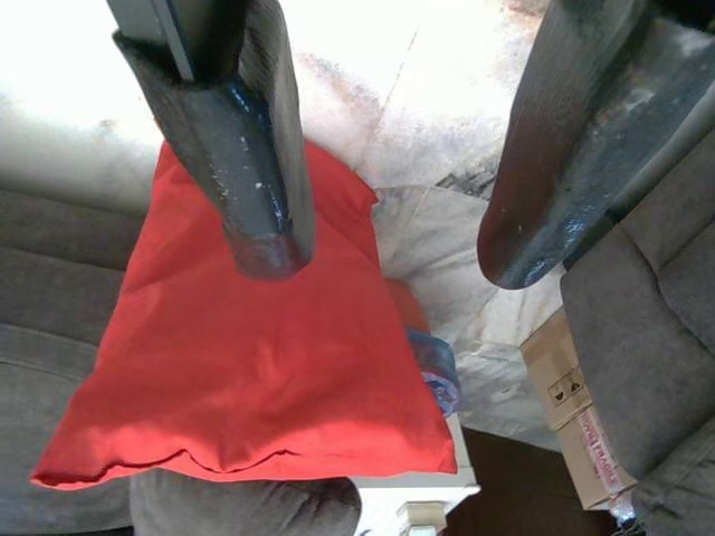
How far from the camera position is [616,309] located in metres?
0.762

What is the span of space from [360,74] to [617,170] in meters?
0.667

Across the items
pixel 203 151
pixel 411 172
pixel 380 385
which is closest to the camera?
pixel 203 151

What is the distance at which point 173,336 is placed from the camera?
0.407 meters

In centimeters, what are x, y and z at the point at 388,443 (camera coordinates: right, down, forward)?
(2.7, 17.0, 43.4)

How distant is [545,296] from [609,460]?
0.380 m

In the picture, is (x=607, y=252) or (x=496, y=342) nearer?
(x=607, y=252)

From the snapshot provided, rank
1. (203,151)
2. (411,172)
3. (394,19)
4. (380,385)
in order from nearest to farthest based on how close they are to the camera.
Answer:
(203,151) → (380,385) → (394,19) → (411,172)

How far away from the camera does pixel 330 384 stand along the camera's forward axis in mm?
432

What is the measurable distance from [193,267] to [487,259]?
437mm

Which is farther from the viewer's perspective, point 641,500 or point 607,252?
point 607,252

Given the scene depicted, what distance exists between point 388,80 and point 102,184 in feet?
1.755

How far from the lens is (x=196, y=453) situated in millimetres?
363

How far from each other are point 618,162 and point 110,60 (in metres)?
0.749

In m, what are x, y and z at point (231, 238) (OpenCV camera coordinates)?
(-0.024, -0.006, 0.082)

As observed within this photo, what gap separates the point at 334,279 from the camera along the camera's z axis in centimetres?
54.2

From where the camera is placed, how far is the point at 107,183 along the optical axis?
2.570ft

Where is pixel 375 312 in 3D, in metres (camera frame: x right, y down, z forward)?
(0.018, 0.048, 0.527)

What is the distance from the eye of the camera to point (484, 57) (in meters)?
0.657

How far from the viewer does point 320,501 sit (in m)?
0.474

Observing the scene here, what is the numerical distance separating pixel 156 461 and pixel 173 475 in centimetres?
11.9

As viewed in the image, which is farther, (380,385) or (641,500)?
(641,500)

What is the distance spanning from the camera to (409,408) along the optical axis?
450 millimetres
